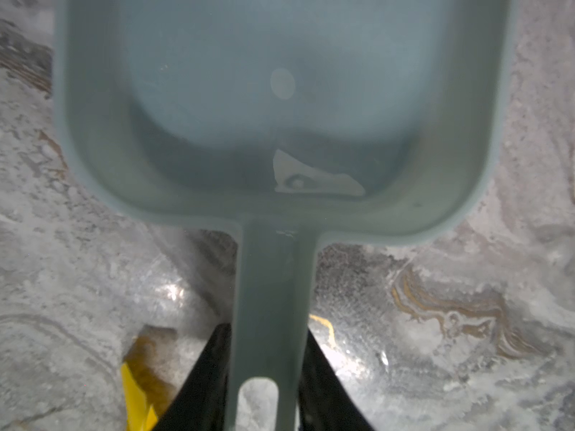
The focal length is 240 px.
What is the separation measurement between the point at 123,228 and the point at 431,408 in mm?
155

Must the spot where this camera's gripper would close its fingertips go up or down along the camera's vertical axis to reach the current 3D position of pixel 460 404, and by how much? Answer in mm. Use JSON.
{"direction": "down", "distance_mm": 37}

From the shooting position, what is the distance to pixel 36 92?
0.232 feet

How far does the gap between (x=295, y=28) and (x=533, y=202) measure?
0.116m

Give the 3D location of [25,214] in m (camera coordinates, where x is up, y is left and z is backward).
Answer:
(0.000, 0.095, -0.078)

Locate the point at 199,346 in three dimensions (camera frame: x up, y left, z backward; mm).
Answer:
(-50, 37, -100)

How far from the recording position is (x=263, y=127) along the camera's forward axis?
8.4 cm

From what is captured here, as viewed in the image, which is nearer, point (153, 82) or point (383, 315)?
point (153, 82)

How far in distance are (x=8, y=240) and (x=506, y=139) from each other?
0.192 meters

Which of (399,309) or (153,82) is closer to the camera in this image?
(153,82)

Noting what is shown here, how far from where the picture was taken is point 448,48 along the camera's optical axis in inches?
3.54

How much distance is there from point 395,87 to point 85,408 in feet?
0.563

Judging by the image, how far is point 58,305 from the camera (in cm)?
8.7

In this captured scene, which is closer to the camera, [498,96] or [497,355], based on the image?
[498,96]

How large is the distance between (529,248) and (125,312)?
0.169 meters

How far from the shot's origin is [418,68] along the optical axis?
89 millimetres

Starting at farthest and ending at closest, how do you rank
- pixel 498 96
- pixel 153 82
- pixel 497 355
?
pixel 497 355
pixel 498 96
pixel 153 82

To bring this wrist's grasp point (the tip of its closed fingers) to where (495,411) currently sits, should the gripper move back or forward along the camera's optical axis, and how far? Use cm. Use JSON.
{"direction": "forward", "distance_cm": 3.5}

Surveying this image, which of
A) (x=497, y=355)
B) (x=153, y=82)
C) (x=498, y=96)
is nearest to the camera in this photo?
(x=153, y=82)

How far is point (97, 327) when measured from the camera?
0.091m

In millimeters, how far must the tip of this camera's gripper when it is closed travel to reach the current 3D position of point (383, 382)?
62

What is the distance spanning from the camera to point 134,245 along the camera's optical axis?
0.087 meters

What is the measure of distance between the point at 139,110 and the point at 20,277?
0.075 metres

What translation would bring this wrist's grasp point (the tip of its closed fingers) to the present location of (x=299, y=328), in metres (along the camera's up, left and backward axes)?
(0.013, -0.014, 0.019)

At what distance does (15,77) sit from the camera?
0.226 feet

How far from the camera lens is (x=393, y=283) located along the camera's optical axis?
0.107 metres

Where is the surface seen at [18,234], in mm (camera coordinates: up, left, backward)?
(-7, 99, -79)
